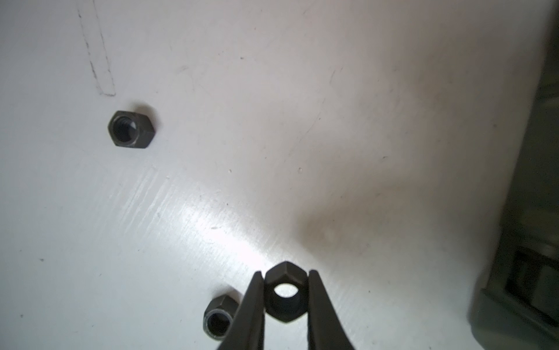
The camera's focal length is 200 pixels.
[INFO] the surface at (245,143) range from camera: 5 inches
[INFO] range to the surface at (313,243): 5 inches
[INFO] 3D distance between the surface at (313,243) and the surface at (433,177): 3 inches
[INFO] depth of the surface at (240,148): 5 inches
